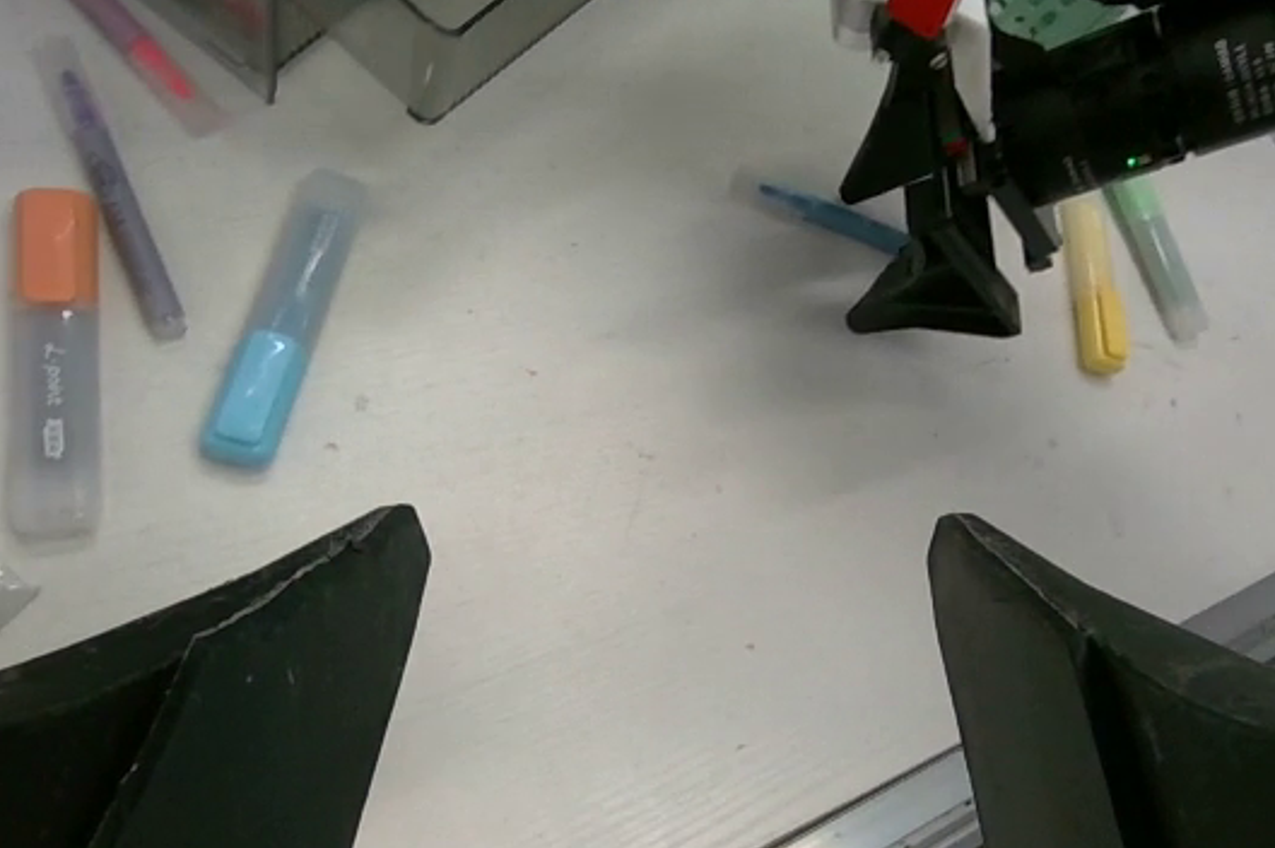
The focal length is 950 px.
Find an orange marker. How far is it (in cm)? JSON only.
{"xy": [54, 357], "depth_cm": 30.1}
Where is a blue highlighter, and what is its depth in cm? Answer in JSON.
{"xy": [280, 321], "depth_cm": 33.2}
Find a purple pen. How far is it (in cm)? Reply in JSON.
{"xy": [119, 218], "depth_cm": 32.7}
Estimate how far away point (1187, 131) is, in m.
0.329
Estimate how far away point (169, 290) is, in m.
0.327
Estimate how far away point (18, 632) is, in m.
0.283
